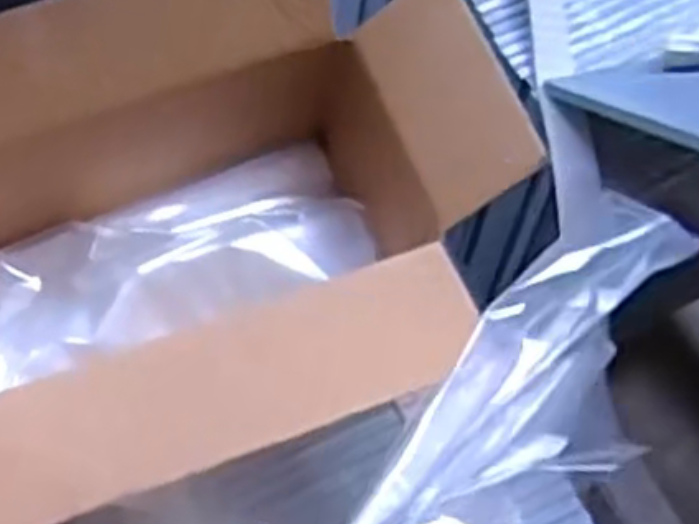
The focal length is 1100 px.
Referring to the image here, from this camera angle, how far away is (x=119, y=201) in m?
0.75

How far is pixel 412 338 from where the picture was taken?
0.62 metres

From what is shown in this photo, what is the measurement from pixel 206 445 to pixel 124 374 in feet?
0.18

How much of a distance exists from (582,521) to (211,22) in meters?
0.41

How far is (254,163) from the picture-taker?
0.79 meters

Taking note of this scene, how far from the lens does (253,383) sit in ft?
1.96

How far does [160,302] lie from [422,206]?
0.18 meters

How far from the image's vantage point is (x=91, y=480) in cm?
54.8

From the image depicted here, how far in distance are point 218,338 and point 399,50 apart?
0.21m

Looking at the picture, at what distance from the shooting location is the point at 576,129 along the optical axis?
87.2 cm

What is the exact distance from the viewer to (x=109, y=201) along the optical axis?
0.74m

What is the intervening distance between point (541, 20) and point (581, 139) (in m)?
0.10

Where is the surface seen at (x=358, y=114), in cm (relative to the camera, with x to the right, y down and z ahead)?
(0.5, -9.6, 71.9)

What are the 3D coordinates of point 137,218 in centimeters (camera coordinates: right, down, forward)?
(-14.7, -3.0, 75.4)

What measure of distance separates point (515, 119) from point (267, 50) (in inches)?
6.23

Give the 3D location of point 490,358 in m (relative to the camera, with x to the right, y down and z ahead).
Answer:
(0.061, 0.041, 0.511)

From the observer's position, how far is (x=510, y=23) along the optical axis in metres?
0.90

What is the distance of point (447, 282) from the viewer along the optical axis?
0.64 m
